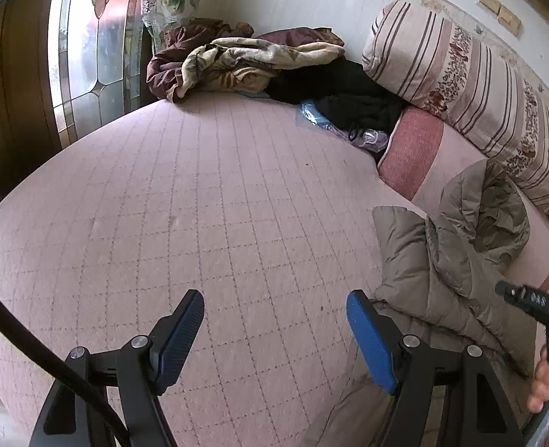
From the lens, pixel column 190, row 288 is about 22.1 centimetres away.
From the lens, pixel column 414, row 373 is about 5.2 centimetres away.
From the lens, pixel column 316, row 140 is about 48.4 centimetres away.
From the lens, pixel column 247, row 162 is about 38.5 centimetres away.
